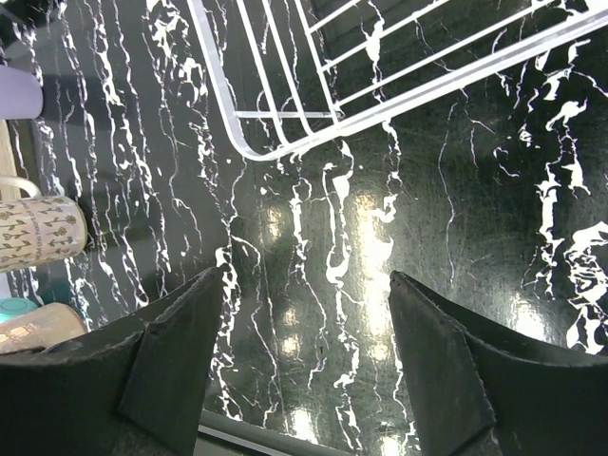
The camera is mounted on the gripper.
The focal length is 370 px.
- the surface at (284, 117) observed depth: 319 millimeters
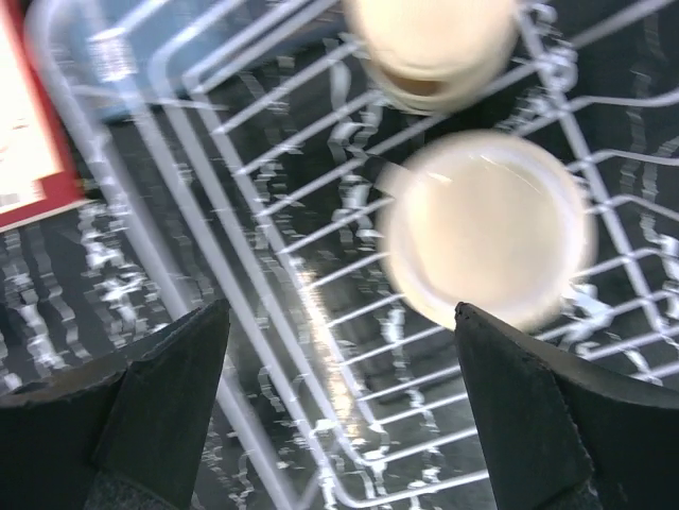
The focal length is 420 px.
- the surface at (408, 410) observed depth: 307 millimeters
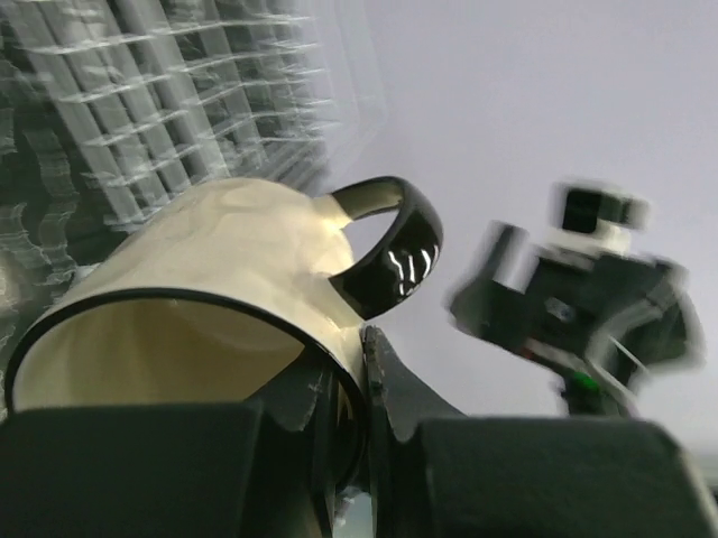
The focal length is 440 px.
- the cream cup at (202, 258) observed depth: 99 millimeters
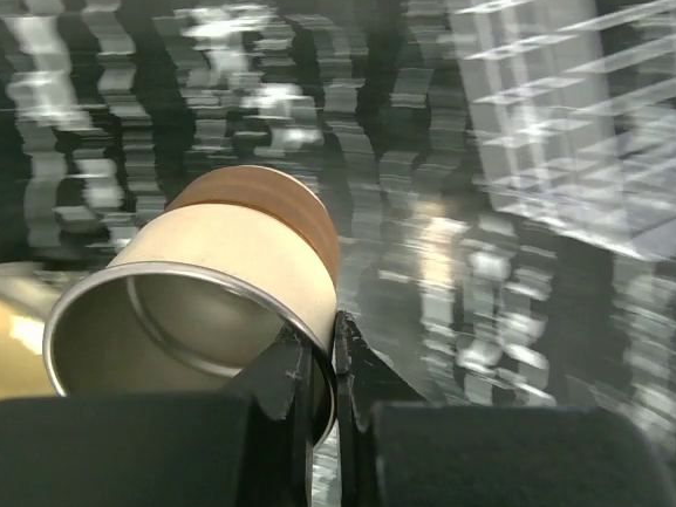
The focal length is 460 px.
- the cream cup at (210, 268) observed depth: 106 millimeters
